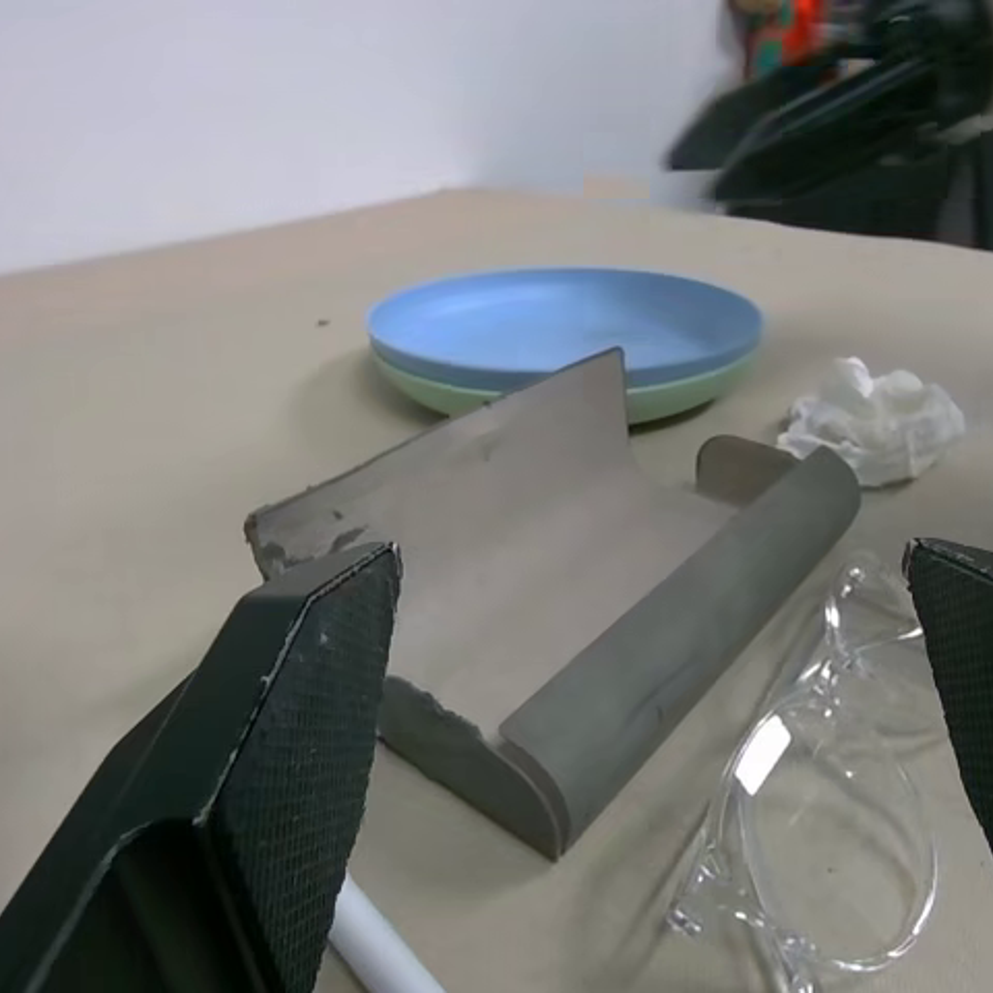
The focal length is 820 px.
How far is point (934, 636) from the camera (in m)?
0.094
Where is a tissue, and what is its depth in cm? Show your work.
Location: (894, 423)
Opposite edges: (810, 395), (942, 454)
Span in pixels = √((942 - 810)² + (454 - 395)²) = 145 px
Actual span ≈ 5.7 cm
Depth = focal length × actual span / span in pixels = 820 × 5.7 / 145 = 32.2 cm
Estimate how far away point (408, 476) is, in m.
0.225
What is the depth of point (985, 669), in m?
0.083
